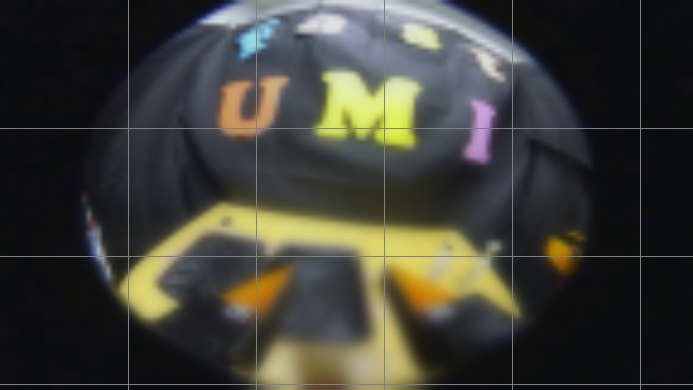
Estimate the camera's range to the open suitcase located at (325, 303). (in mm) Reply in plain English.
Seen from the camera, the open suitcase located at (325, 303) lies at a depth of 278 millimetres.

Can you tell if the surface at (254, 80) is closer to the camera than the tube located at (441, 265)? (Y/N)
N.

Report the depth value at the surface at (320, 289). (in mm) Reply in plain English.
The surface at (320, 289) is at a depth of 316 millimetres.

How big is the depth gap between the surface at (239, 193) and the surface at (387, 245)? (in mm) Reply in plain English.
Seen from the camera, the surface at (239, 193) lies further off than the surface at (387, 245) by about 86 millimetres.

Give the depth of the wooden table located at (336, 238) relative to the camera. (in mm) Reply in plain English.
The camera's distance to the wooden table located at (336, 238) comes out to 536 millimetres.

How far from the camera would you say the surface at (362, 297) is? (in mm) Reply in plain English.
From the viewpoint of this photo, the surface at (362, 297) is 268 millimetres away.

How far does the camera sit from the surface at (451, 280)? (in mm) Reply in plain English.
From the viewpoint of this photo, the surface at (451, 280) is 360 millimetres away.

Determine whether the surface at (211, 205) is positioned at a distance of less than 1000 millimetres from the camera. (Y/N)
Y.

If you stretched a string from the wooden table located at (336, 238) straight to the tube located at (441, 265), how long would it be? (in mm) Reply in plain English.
The distance of the wooden table located at (336, 238) from the tube located at (441, 265) is about 333 millimetres.

